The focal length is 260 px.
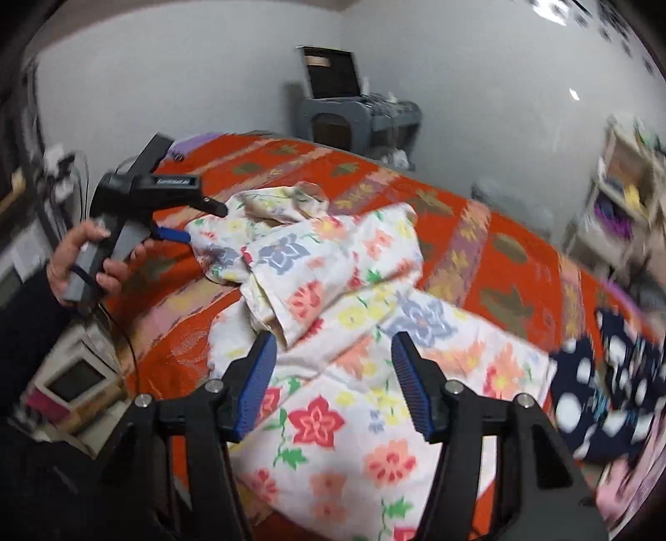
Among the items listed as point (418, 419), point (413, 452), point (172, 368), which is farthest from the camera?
point (172, 368)

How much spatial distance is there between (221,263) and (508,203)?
0.812 meters

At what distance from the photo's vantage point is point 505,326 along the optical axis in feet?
0.943

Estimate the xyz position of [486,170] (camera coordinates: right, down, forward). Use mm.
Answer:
(745, -495, 1028)

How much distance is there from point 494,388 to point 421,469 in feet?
0.398

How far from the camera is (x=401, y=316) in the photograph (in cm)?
28.3

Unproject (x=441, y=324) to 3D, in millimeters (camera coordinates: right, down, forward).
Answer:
(123, 61, 273)

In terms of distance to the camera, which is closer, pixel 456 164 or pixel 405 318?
pixel 405 318

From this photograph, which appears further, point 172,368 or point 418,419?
point 172,368

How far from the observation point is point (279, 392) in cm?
23.1

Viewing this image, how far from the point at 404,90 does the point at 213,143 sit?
967 millimetres

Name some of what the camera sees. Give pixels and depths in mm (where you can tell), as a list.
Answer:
- shelf [624, 183]
- grey cabinet [354, 112]: 776 mm

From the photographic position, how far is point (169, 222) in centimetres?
44.5

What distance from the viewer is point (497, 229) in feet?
1.435

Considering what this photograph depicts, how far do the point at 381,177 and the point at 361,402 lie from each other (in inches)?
20.55

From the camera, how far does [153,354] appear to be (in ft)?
0.843

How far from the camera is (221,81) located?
2.640ft

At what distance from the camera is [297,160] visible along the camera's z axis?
678 mm
